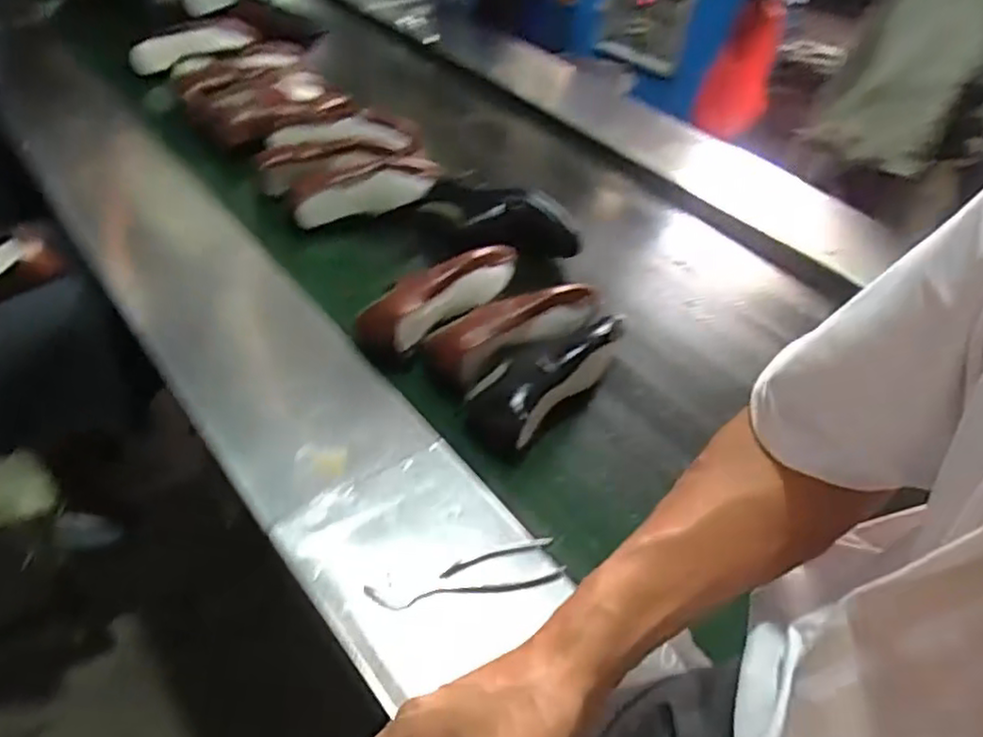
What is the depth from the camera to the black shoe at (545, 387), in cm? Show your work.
Opposite edges: (479, 441), (617, 315)
Real size parallel to the image plane ≈ 24.0 cm
Apparent size = √((617 - 479)² + (441 - 315)²) = 187 px
Focal length ≈ 680 px
Distance from the camera = focal length × real size / apparent size = 680 × 24.0 / 187 = 87.3 cm
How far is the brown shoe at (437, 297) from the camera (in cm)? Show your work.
Opposite edges: (362, 349), (512, 247)
Real size parallel to the image plane ≈ 25.3 cm
Apparent size = √((512 - 362)² + (349 - 247)²) = 181 px
Distance from the camera = focal length × real size / apparent size = 680 × 25.3 / 181 = 95.0 cm
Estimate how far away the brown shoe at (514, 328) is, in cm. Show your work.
Opposite edges: (432, 372), (587, 286)
Real size parallel to the image plane ≈ 23.9 cm
Apparent size = √((587 - 432)² + (372 - 286)²) = 177 px
Distance from the camera = focal length × real size / apparent size = 680 × 23.9 / 177 = 91.8 cm
